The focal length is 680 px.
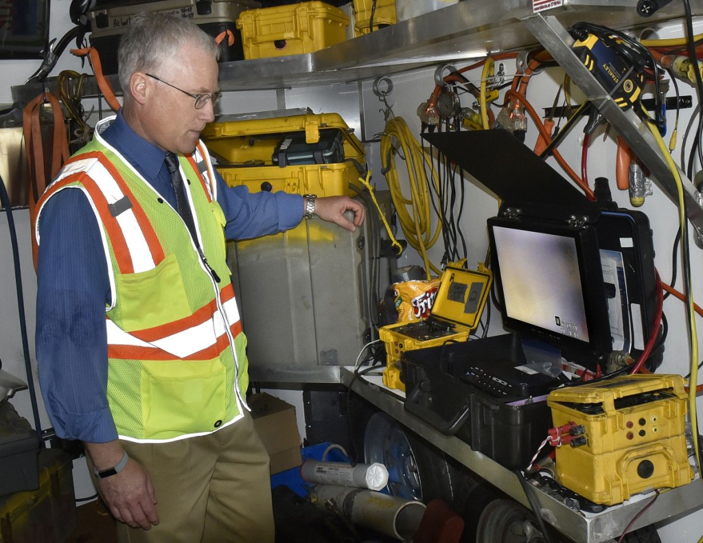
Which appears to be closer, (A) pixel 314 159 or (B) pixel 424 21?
(B) pixel 424 21

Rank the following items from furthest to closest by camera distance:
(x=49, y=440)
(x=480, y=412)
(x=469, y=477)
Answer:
(x=49, y=440)
(x=469, y=477)
(x=480, y=412)

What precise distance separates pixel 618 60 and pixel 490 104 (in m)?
0.95

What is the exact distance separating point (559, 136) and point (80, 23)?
2321 millimetres

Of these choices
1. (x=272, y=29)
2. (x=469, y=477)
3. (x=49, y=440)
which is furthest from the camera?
(x=49, y=440)

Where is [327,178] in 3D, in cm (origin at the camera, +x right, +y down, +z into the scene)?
(-9, -34, 249)

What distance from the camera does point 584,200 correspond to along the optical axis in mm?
1756

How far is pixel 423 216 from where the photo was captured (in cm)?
279

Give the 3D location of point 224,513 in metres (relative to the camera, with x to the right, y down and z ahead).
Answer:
(-0.40, 0.75, 2.12)

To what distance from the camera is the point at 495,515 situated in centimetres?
209

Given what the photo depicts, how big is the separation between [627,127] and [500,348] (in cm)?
80

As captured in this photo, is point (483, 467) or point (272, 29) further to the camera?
point (272, 29)

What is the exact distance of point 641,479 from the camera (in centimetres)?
147

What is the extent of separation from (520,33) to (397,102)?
48.4 inches

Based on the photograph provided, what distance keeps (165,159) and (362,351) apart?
3.34 ft

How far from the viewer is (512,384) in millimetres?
1726

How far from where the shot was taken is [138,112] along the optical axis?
183 centimetres

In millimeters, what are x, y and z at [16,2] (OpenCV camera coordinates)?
(-1441, -1159, 2939)

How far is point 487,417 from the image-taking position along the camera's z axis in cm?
167

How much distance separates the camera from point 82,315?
5.39 ft

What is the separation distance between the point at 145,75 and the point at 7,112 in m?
1.53

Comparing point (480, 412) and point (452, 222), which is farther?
point (452, 222)

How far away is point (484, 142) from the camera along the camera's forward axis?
190 cm
